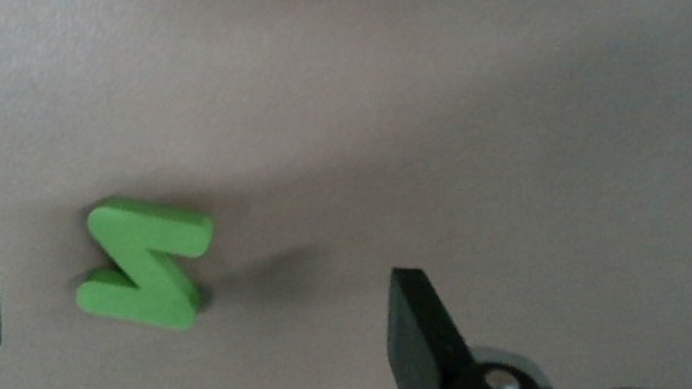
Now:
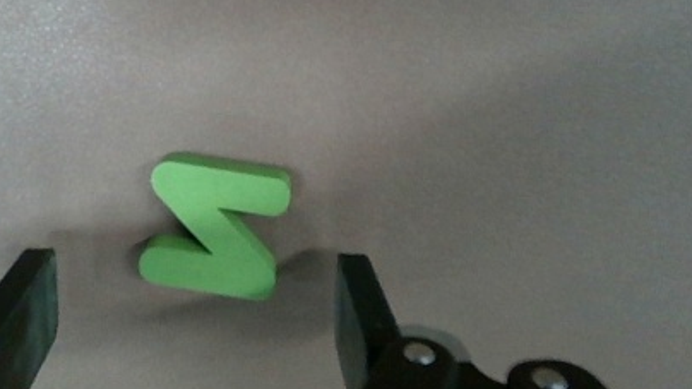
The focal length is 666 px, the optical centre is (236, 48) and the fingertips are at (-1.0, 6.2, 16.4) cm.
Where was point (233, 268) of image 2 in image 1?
[159, 301]
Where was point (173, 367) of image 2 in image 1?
[107, 384]
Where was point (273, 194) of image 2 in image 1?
[195, 238]
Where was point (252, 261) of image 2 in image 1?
[175, 296]
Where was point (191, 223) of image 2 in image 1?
[122, 261]
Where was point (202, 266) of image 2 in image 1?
[131, 299]
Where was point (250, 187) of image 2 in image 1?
[175, 231]
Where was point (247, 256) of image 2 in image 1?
[171, 291]
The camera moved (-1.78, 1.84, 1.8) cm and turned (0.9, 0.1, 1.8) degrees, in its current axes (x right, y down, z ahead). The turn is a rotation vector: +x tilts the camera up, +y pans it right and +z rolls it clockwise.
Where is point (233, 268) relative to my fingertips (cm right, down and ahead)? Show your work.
In image 1: (159, 301)
Lens distortion: small
Corrected for the turn = (159, 301) rotated by (-0.9, -0.1, -1.8) degrees = (166, 315)
Parallax in x = 166 - 233 = -67 px
Pixels from centre = 166 - 236 = -70 px
Depth = (focal length × move right - pixels from centre × move ahead) / parallax = (666 × (-1.78) - (-70) × 1.8) / (-67) = (-1185.48 - (-126)) / (-67) = -1059.48 / (-67) = 15.8 cm
Right of the camera = (x - centre x) × depth / focal length = (233 - 236) × 15.8 / 666 = -0.1 cm
Down from the camera = (y - centre y) × depth / focal length = (268 - 48) × 15.8 / 666 = 5.2 cm
From the fingertips = (right, down, depth) - fingertips = (-0.1, 5.2, 15.8) - (-1.0, 6.2, 16.4) = (0.9, -1.0, -0.6) cm
Between the fingers? maybe
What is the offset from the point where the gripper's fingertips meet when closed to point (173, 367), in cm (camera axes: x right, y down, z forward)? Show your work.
In image 1: (107, 384)
Lens distortion: small
Corrected for the turn = (107, 384) rotated by (-0.9, -0.1, -1.8) degrees = (116, 401)
Parallax in x = 116 - 173 = -57 px
Pixels from centre = 116 - 236 = -120 px
Depth = (focal length × move right - pixels from centre × move ahead) / parallax = (666 × (-1.78) - (-120) × 1.8) / (-57) = (-1185.48 - (-216)) / (-57) = -969.48 / (-57) = 17.0 cm
Right of the camera = (x - centre x) × depth / focal length = (173 - 236) × 17.0 / 666 = -1.6 cm
Down from the camera = (y - centre y) × depth / focal length = (367 - 48) × 17.0 / 666 = 8.1 cm
From the fingertips = (right, down, depth) - fingertips = (-1.6, 8.1, 17.0) - (-1.0, 6.2, 16.4) = (-0.6, 1.9, 0.6) cm
Between the fingers? no
